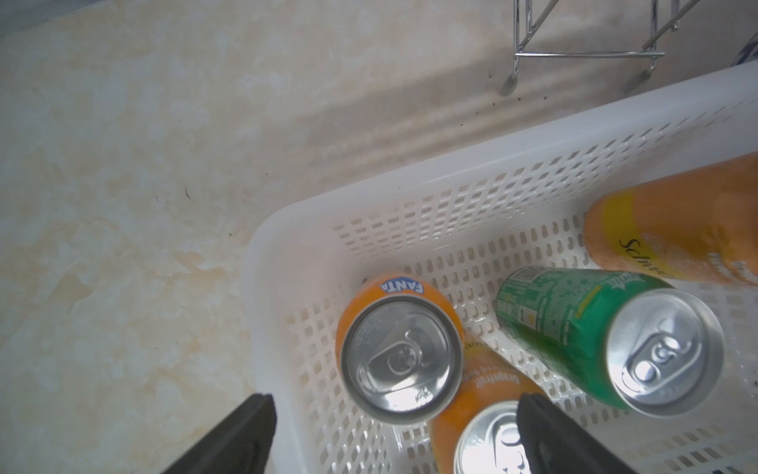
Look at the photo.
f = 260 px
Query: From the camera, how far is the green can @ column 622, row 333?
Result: 119 mm
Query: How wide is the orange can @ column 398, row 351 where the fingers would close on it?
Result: 55 mm
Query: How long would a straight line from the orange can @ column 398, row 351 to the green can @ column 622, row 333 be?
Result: 101 mm
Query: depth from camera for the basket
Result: 187 mm
